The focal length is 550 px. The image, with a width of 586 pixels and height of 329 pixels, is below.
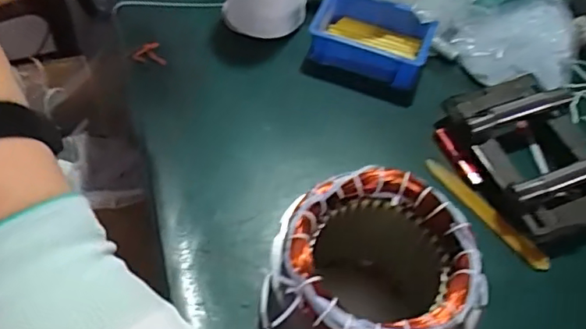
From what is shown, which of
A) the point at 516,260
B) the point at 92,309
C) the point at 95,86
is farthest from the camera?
the point at 95,86

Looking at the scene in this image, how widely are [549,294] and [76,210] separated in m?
0.48

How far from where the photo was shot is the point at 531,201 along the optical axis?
1.919 feet

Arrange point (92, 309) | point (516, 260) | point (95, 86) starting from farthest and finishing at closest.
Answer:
1. point (95, 86)
2. point (516, 260)
3. point (92, 309)

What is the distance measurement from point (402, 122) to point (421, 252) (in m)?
0.21

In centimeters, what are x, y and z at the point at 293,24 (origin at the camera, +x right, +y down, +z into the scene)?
(-0.1, -18.2, 72.4)

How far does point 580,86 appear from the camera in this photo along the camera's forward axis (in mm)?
717

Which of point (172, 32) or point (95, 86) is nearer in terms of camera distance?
point (172, 32)

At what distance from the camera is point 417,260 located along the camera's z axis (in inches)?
20.71

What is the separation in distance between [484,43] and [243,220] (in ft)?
1.24

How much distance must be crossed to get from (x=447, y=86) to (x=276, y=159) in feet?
0.78

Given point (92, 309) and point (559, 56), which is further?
point (559, 56)

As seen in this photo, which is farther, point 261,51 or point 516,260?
point 261,51

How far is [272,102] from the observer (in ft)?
2.24

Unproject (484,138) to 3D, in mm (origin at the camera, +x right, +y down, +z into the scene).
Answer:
(213, -29, 632)

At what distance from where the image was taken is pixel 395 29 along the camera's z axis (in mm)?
726

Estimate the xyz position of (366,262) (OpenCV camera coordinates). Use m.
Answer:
(0.070, 0.094, 0.537)

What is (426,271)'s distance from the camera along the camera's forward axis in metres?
0.53

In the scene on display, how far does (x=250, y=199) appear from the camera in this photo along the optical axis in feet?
2.01

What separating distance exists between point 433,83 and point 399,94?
54mm

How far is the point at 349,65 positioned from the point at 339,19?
0.232ft

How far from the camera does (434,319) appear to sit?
0.37 meters

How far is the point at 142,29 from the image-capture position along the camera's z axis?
73.8cm
